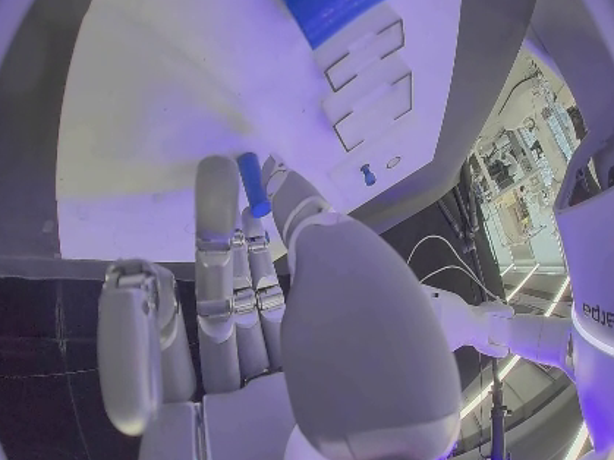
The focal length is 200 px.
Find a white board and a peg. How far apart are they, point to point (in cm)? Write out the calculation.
White board: at (182, 94), depth ~ 8.6 cm
Peg: at (252, 185), depth ~ 13.0 cm
Gap across the image ~ 4.8 cm
Depth gap = 13.0 - 8.6 = 4.4 cm
Straight-line distance = sqrt(gap across the image**2 + depth gap**2) = sqrt(4.8**2 + 4.4**2) = 6.5 cm
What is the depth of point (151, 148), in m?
0.102
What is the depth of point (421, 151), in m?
0.250
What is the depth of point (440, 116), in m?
0.187
